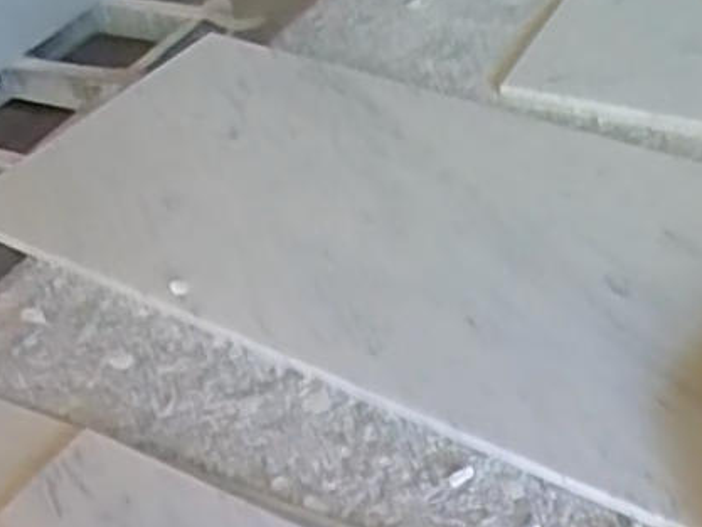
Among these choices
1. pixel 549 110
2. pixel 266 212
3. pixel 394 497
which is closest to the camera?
pixel 394 497

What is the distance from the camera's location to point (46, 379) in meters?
0.637

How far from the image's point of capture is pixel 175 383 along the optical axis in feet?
2.053

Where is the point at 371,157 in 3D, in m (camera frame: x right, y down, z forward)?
(0.015, -0.077, 0.722)

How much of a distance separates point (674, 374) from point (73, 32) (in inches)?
68.03

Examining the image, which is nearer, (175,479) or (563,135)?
(175,479)

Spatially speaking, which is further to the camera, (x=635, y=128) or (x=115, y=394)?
(x=635, y=128)

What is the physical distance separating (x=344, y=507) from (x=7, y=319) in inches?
11.12

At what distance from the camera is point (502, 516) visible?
0.524 m

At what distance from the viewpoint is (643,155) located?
734 mm

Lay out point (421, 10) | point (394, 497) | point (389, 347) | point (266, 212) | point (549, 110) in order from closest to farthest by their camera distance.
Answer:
1. point (394, 497)
2. point (389, 347)
3. point (266, 212)
4. point (549, 110)
5. point (421, 10)

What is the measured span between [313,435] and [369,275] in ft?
0.372

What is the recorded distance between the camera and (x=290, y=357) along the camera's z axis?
0.618m

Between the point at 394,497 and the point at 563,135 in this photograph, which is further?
the point at 563,135

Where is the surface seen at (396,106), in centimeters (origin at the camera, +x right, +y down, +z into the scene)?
(3.7, -12.7, 80.1)

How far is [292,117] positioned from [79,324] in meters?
0.230

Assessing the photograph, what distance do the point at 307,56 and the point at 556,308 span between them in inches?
15.75

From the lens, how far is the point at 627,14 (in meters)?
0.894

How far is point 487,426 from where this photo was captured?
1.841 feet

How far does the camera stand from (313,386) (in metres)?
0.607

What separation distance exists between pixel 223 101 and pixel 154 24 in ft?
4.445

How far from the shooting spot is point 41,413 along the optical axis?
61.0 cm

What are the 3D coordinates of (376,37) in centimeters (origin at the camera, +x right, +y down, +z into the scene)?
(2.3, -20.7, 90.9)
